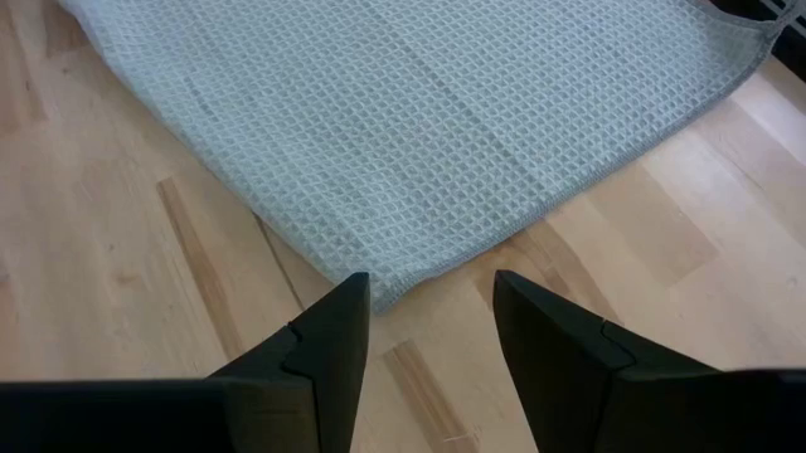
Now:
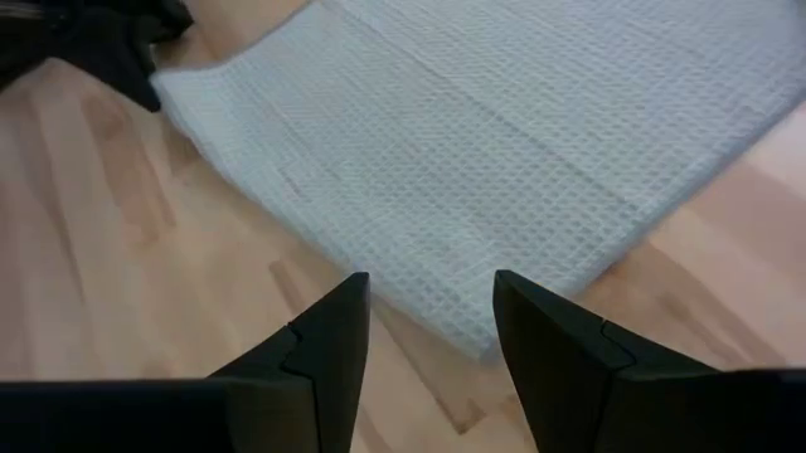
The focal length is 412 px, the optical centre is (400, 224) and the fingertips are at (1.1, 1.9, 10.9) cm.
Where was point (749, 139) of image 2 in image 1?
[646, 144]
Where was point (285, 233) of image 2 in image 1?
[182, 149]
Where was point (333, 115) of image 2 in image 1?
[258, 33]
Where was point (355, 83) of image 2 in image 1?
[290, 5]
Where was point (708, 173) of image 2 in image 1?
[608, 167]
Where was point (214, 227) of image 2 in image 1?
[95, 128]
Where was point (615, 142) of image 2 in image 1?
[536, 123]
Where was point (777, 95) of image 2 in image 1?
[676, 110]
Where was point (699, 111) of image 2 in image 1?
[612, 110]
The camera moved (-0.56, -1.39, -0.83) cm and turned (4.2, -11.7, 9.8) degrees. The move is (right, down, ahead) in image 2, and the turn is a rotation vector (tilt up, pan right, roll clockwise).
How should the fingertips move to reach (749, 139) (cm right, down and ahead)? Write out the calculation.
In image 1: (646, 144)
Lens distortion: small
Without the rotation = (646, 144) rotated by (-4.2, 11.7, -9.8) degrees = (753, 111)
Disparity in y = 111 - 139 = -28 px
Pixels from centre = 111 - 224 = -113 px
Depth = (focal length × move down - pixels from centre × move ahead) / disparity = (412 × (-1.39) - (-113) × (-0.83)) / (-28) = (-572.68 - 93.79) / (-28) = -666.47 / (-28) = 23.8 cm
Right of the camera ≈ 20.5 cm
Down from the camera ≈ -5.0 cm
From the fingertips = (right, down, depth) - fingertips = (20.5, -5.0, 23.8) - (1.1, 1.9, 10.9) = (19.4, -6.9, 12.9) cm
Would closing now pinch that exact spot? no
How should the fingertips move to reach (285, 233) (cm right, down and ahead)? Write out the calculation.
In image 1: (182, 149)
Lens distortion: small
Without the rotation = (182, 149) rotated by (-4.2, 11.7, -9.8) degrees = (275, 213)
Disparity in y = 213 - 233 = -20 px
Pixels from centre = 213 - 224 = -11 px
Depth = (focal length × move down - pixels from centre × move ahead) / disparity = (412 × (-1.39) - (-11) × (-0.83)) / (-20) = (-572.68 - 9.13) / (-20) = -581.81 / (-20) = 29.1 cm
Right of the camera = (x - centre x) × depth / focal length = (285 - 400) × 29.1 / 412 = -8.1 cm
Down from the camera = (y - centre y) × depth / focal length = (233 - 224) × 29.1 / 412 = 0.6 cm
From the fingertips = (right, down, depth) - fingertips = (-8.1, 0.6, 29.1) - (1.1, 1.9, 10.9) = (-9.2, -1.3, 18.2) cm
Would closing now pinch that exact spot? no
